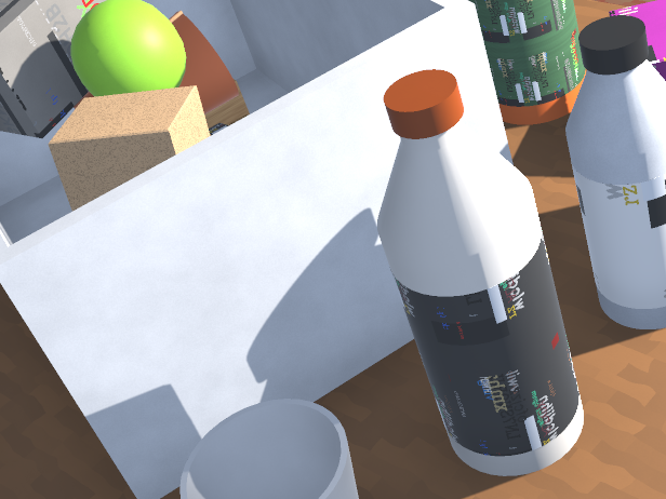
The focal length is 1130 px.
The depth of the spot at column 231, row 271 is 555 mm.
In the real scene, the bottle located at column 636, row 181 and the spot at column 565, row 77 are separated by 232 mm, point to point.
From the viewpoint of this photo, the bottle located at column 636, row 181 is 527 mm away.
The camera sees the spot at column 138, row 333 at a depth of 545 mm.
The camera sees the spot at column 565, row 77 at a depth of 744 mm.
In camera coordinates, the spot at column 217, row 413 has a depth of 590 mm.
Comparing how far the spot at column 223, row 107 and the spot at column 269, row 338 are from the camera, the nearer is the spot at column 269, row 338.
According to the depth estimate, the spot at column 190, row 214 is 529 mm from the camera.
